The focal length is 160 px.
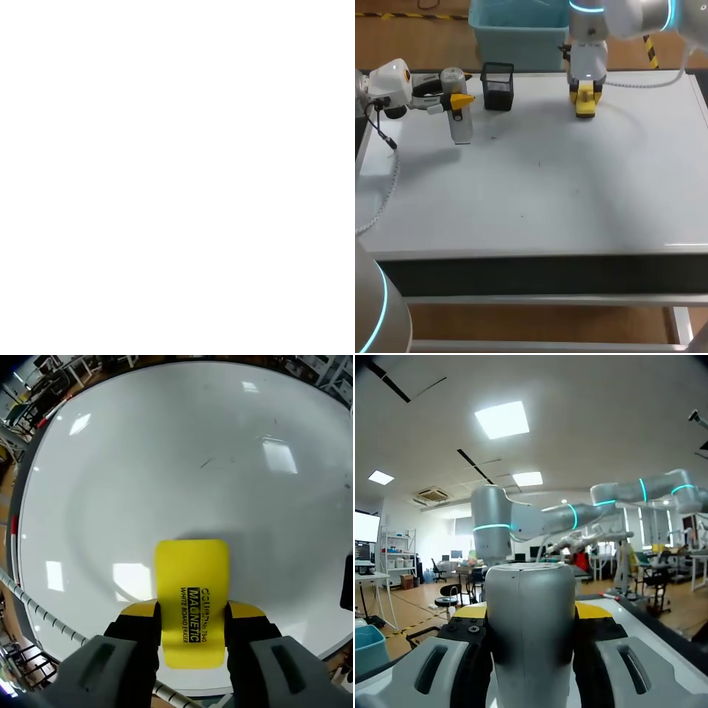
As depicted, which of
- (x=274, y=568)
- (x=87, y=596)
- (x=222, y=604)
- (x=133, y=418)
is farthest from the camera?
(x=133, y=418)

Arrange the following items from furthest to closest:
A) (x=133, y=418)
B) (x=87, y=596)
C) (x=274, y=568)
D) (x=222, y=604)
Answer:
(x=133, y=418)
(x=87, y=596)
(x=274, y=568)
(x=222, y=604)

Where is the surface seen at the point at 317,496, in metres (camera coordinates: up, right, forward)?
(0.042, 0.159, 0.119)

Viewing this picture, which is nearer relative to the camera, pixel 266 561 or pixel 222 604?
pixel 222 604

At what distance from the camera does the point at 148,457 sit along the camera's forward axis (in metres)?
0.151

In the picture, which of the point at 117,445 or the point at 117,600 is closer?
the point at 117,600

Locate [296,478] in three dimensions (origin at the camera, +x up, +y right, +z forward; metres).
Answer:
(0.061, 0.129, 0.126)

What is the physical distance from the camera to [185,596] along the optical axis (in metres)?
0.094

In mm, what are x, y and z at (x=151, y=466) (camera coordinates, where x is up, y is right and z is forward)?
(67, -26, 149)

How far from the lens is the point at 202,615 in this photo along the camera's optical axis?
9.1 cm

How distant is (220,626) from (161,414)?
236mm

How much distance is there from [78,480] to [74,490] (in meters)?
0.014

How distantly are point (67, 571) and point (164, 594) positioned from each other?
136 millimetres

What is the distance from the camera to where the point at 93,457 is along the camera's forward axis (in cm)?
16.4

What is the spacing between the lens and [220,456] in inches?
5.52

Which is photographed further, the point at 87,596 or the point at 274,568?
the point at 87,596

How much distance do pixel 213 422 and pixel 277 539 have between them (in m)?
0.149

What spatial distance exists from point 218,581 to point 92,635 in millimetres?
167

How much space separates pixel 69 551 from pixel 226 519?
0.176 metres

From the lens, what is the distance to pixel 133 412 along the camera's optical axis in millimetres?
168

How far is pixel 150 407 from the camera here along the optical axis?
165 mm

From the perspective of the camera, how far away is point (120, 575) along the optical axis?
13.8 cm

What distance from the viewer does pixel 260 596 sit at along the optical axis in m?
0.118
